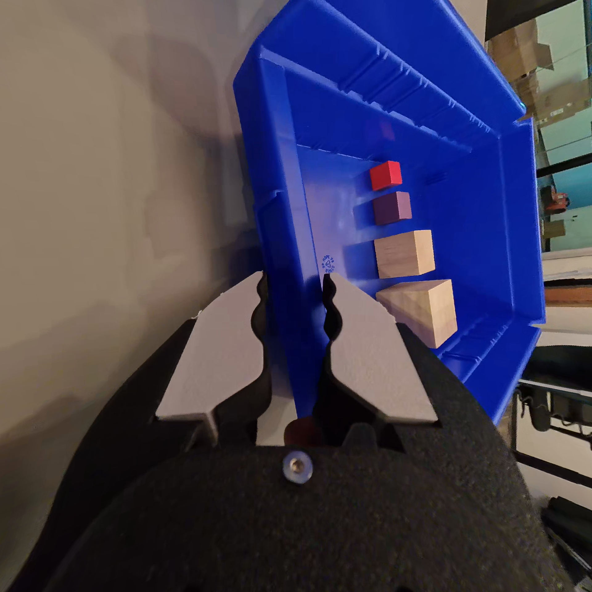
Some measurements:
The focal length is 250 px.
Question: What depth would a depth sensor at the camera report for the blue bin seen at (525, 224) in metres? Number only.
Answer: 0.266

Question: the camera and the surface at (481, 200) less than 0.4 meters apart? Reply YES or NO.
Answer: YES.

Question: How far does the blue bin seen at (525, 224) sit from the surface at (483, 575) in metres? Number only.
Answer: 0.337

